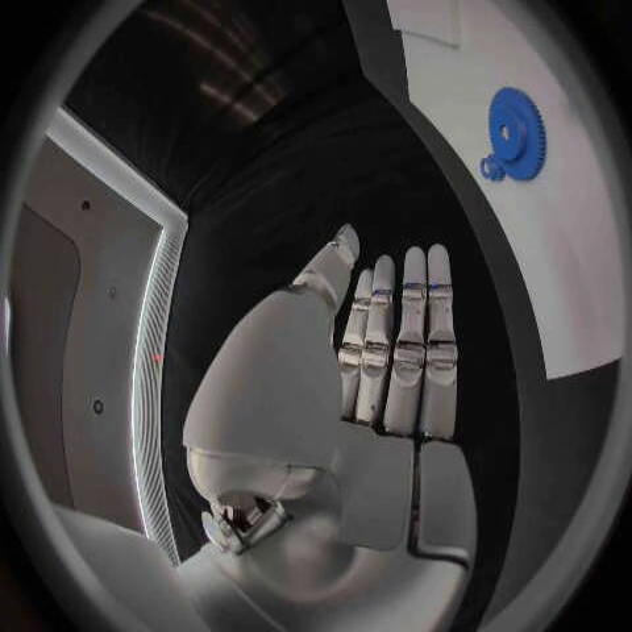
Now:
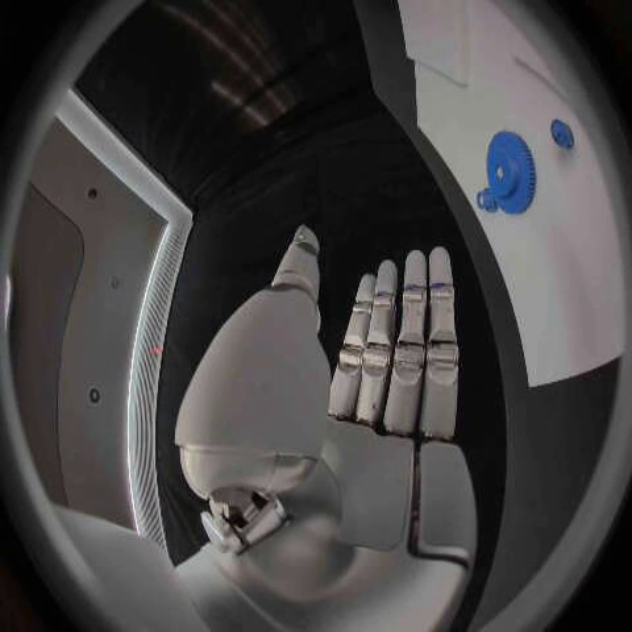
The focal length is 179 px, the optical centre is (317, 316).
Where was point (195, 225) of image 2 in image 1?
[190, 228]
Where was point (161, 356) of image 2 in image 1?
[162, 362]
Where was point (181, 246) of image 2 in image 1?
[177, 251]
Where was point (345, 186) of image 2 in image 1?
[340, 175]
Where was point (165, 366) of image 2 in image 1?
[167, 372]
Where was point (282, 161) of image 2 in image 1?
[275, 155]
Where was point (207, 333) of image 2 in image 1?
[206, 336]
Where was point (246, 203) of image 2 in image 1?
[240, 201]
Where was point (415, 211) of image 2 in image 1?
[413, 196]
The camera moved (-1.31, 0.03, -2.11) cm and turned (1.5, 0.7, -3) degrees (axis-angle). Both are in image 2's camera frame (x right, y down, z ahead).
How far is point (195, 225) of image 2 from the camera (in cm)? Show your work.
Same point in image 1: (190, 228)
Lens distortion: too large to triangulate
Depth ≈ 134.7 cm
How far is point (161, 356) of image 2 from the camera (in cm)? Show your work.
Same point in image 1: (162, 362)
Lens distortion: too large to triangulate
Depth ≈ 104.5 cm
